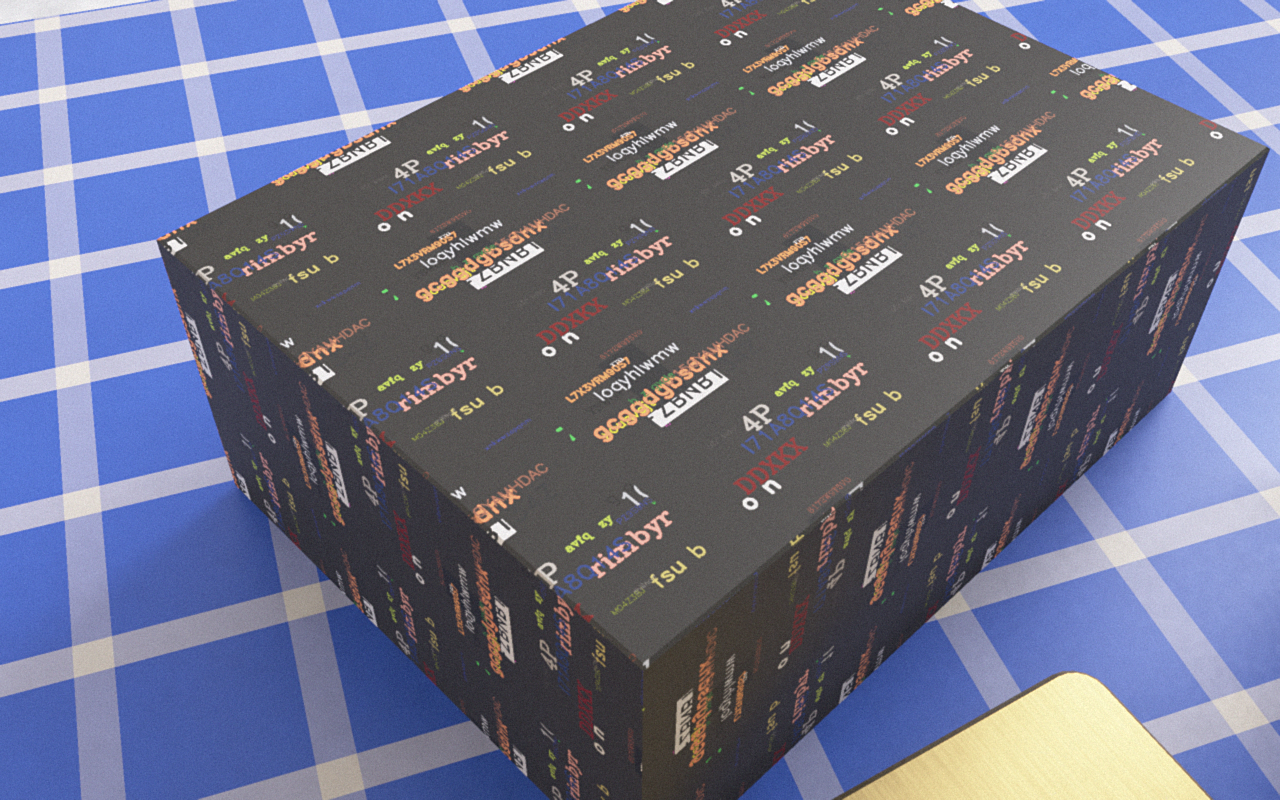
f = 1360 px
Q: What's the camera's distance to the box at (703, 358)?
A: Approximately 29.8 centimetres.
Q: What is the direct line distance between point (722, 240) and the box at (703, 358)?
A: Approximately 4.1 centimetres.
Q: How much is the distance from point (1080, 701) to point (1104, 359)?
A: Approximately 8.6 centimetres.
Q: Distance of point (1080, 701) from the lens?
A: Approximately 33.0 centimetres.
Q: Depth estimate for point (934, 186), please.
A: Approximately 34.1 centimetres.
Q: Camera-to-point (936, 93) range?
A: Approximately 37.0 centimetres.
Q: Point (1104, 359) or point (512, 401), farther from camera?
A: Point (1104, 359).
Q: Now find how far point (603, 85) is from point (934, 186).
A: Approximately 9.5 centimetres.
